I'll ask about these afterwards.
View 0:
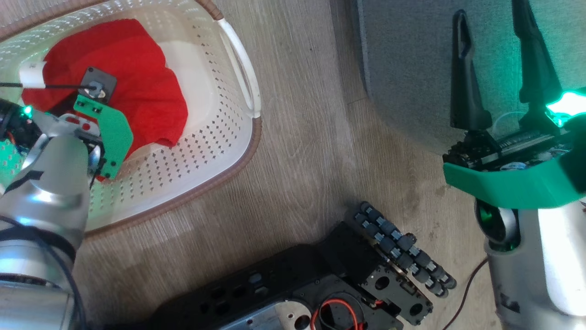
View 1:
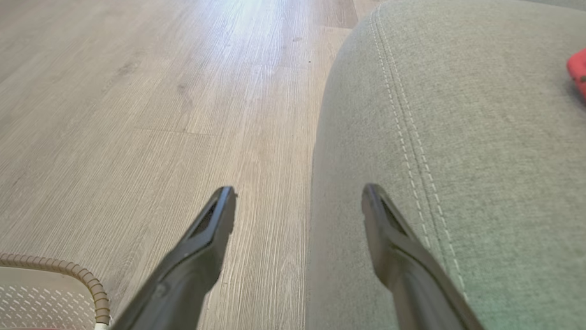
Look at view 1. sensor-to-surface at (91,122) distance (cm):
65.2
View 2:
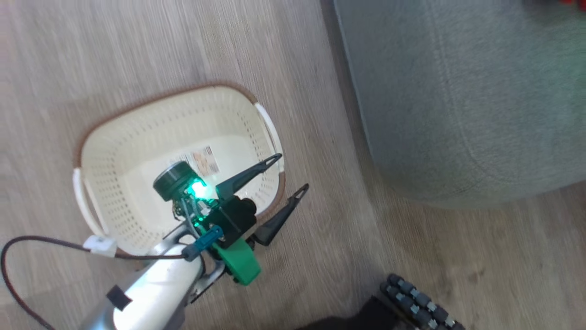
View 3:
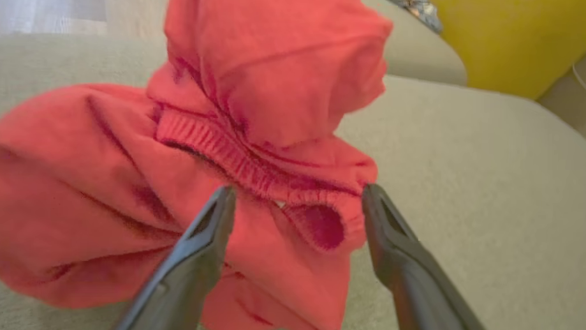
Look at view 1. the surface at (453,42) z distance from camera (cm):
22.3
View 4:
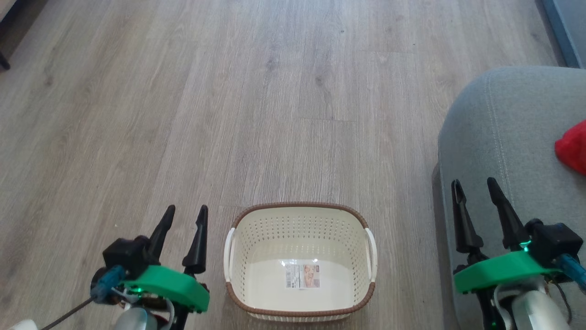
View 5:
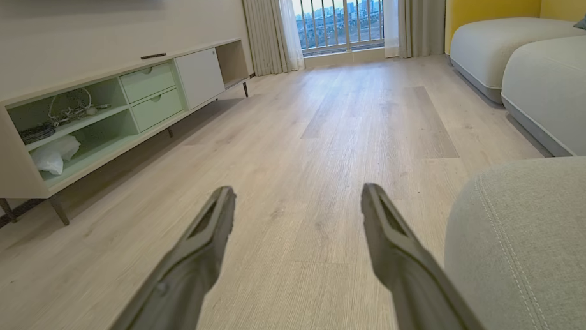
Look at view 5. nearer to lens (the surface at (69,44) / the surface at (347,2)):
surface at (69,44)
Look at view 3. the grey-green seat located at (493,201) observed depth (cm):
33.5
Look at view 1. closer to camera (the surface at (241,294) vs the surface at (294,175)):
surface at (241,294)
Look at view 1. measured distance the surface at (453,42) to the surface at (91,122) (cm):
68.9
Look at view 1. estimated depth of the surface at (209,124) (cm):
67.1
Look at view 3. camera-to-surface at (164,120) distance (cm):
14.1
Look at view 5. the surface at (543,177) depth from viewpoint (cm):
41.6
